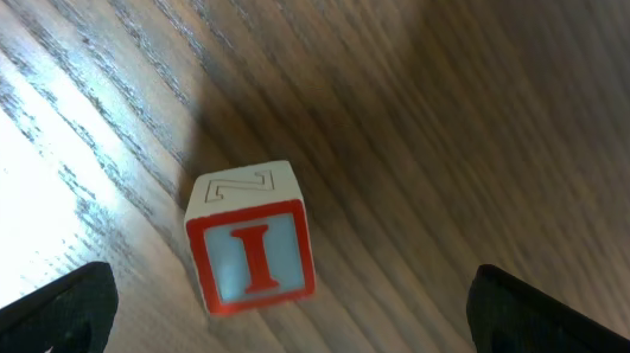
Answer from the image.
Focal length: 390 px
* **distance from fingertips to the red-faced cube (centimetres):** 1.5
